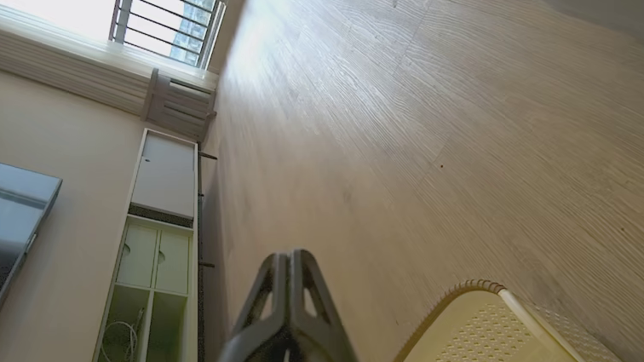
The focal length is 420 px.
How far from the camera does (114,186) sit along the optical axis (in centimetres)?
267.0

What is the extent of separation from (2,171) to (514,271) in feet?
8.553

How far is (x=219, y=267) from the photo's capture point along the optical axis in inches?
83.90

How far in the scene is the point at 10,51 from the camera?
3.164 m

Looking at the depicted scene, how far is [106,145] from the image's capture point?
3.038m

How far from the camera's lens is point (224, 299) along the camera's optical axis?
1896 mm

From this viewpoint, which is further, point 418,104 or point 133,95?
point 133,95

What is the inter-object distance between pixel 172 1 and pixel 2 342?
9.938 feet

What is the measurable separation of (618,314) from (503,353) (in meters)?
0.126

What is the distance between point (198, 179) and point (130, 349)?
3.659 ft

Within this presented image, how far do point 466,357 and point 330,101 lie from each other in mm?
974

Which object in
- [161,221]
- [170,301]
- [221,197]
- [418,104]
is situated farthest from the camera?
[221,197]

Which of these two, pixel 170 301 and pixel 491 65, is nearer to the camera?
pixel 491 65

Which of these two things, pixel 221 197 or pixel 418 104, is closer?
pixel 418 104

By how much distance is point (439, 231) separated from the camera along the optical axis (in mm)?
755

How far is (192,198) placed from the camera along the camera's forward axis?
2290mm

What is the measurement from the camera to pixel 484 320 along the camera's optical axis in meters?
0.461

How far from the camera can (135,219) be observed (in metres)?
1.990

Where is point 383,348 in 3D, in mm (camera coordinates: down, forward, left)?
(322, 811, -117)

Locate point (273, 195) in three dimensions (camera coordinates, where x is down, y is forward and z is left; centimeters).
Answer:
(5.8, 163.1, 18.9)

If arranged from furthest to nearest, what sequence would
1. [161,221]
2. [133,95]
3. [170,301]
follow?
[133,95]
[161,221]
[170,301]

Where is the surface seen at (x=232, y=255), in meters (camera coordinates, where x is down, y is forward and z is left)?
(0.358, 1.964, 0.427)

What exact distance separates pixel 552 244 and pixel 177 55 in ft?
12.603
